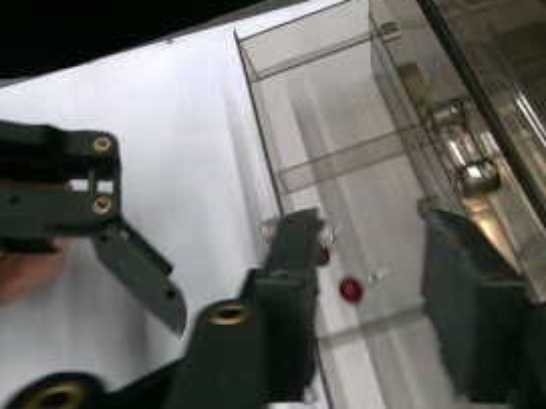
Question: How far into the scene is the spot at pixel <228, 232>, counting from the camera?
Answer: 24.1 cm

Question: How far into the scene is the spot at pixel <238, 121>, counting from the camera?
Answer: 27.3 cm

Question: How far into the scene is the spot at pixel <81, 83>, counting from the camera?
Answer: 31.6 cm

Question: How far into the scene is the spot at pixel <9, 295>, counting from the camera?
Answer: 18.2 cm

